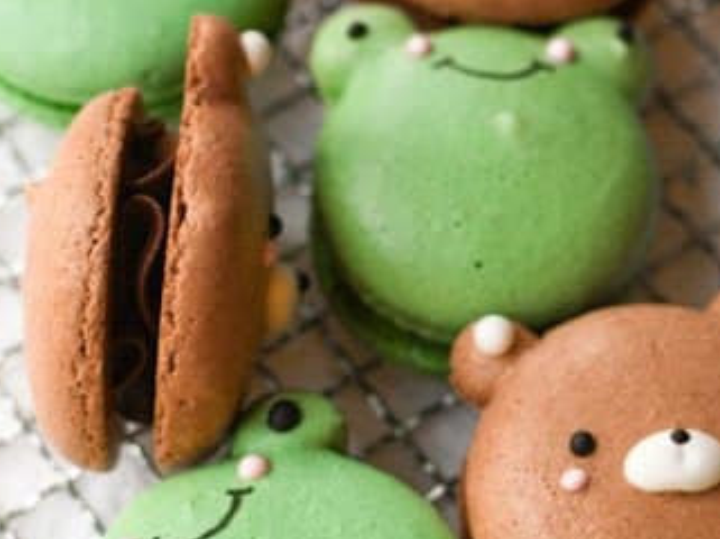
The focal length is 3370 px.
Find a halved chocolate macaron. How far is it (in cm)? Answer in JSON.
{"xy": [155, 263], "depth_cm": 37.7}
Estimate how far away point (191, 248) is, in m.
0.364
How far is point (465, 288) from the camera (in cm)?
39.8
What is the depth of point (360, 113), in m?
0.407
